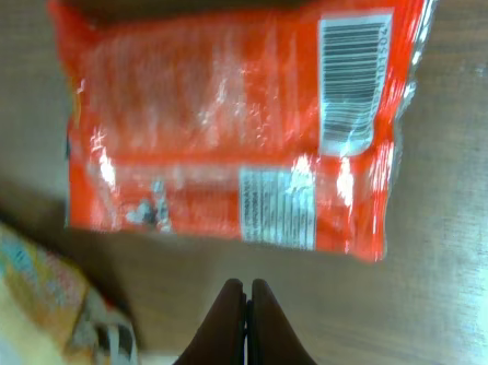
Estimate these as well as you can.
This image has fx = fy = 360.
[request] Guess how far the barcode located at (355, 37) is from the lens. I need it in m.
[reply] 0.108 m
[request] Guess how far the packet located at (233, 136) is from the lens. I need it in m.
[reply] 0.131 m
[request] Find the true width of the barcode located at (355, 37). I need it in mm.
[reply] 20 mm
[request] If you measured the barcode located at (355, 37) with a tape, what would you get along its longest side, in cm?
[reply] 4.4 cm
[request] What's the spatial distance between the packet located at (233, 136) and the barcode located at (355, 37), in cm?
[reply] 5.3 cm
